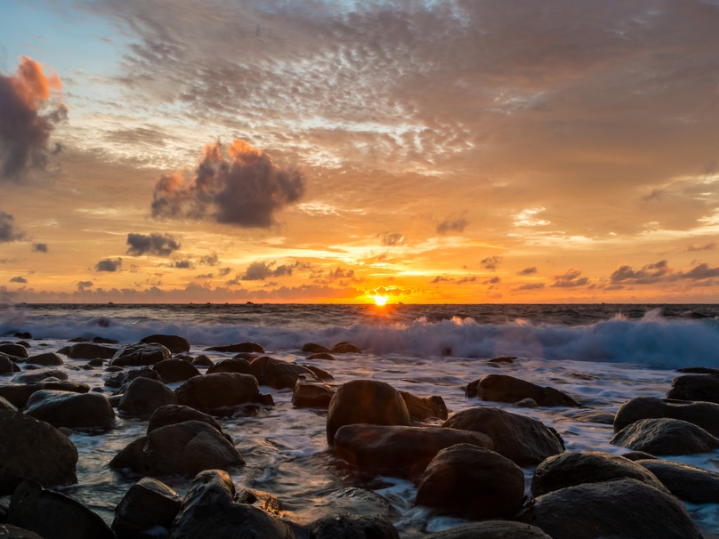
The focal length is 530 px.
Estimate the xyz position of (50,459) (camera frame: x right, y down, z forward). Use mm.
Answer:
(-2366, 1455, 4004)

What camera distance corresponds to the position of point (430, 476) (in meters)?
4.02

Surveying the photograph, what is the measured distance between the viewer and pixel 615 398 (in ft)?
29.6

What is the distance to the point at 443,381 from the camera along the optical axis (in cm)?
1072

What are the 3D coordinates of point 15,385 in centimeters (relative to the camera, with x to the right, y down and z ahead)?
(-462, 156, 702)

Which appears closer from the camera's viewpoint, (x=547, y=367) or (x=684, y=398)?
(x=684, y=398)

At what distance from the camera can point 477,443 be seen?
4.75 metres

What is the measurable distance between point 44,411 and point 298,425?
2.92 meters

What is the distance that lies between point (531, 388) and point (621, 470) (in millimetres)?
4653

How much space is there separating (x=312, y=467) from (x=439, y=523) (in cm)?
160

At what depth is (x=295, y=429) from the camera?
631cm

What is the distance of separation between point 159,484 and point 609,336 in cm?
1623

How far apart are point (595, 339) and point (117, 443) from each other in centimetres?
1520

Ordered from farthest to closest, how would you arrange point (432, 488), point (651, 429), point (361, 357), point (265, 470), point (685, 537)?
point (361, 357) > point (651, 429) > point (265, 470) > point (432, 488) > point (685, 537)

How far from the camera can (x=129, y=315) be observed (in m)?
41.9

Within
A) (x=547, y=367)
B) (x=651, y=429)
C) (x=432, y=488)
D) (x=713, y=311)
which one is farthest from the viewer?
(x=713, y=311)

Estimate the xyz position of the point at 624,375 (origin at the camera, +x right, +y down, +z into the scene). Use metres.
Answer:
(6.00, 2.42, 12.09)

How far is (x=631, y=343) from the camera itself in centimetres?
1610

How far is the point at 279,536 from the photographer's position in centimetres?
294

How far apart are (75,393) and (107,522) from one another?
10.8 ft

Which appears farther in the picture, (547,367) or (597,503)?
(547,367)

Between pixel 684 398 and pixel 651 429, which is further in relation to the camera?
pixel 684 398

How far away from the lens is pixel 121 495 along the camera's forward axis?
3908mm
